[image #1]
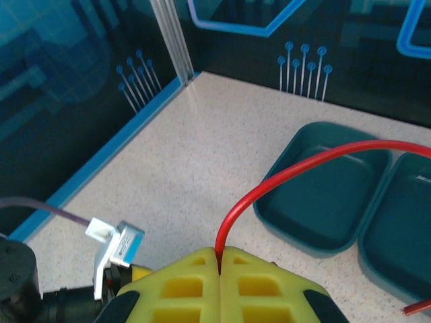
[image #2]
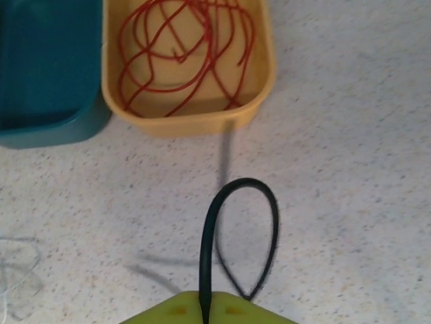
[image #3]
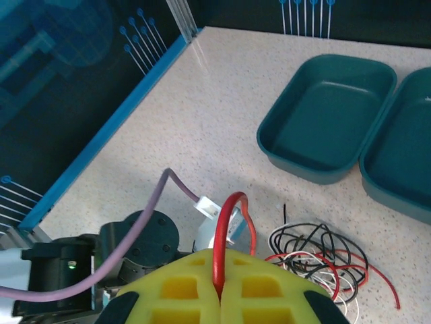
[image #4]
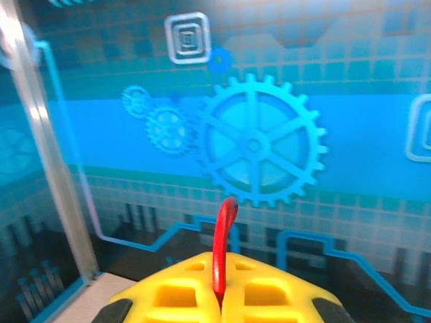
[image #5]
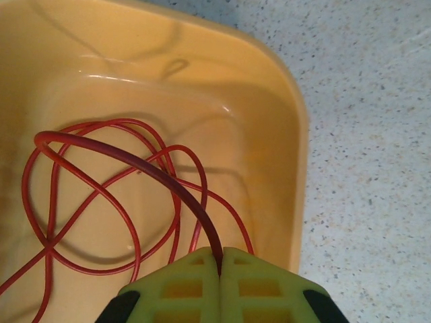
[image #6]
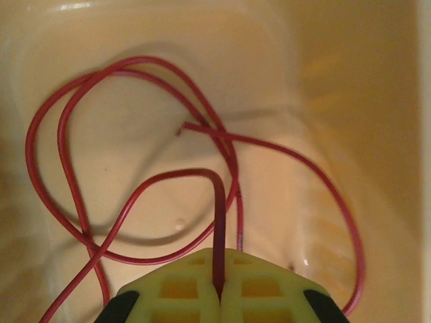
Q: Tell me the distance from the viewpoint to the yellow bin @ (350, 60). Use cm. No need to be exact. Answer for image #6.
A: approximately 10 cm
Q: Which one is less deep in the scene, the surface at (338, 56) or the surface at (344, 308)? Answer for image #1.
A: the surface at (344, 308)
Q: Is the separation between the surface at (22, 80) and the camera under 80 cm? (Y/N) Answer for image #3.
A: Y
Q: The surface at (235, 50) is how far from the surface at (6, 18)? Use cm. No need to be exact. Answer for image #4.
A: approximately 59 cm
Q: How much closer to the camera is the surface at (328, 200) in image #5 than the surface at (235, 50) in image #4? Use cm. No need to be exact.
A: 33 cm
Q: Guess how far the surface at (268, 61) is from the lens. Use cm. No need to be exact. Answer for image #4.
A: approximately 53 cm
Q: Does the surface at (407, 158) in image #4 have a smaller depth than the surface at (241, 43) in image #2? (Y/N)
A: N
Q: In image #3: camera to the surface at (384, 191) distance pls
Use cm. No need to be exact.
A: approximately 34 cm
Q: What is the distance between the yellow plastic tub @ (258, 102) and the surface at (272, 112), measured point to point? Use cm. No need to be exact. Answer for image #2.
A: approximately 7 cm
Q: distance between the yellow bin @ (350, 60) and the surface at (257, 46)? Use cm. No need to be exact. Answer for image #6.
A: approximately 4 cm
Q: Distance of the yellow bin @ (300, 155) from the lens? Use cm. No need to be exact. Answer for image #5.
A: approximately 14 cm
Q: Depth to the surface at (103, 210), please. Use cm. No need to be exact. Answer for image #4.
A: approximately 88 cm
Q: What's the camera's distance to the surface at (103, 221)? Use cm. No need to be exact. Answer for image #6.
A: approximately 13 cm
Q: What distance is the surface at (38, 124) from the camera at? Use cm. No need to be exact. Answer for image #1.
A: approximately 55 cm
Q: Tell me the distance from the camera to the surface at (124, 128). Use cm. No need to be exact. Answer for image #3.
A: approximately 67 cm
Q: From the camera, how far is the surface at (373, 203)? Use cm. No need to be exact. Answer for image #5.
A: approximately 23 cm
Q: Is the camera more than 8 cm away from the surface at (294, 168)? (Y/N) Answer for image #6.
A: Y
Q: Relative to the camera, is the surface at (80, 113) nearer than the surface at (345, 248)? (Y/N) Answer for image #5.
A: Y
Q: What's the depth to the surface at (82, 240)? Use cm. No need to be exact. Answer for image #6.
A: approximately 13 cm
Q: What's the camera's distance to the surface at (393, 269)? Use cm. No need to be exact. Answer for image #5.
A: approximately 23 cm
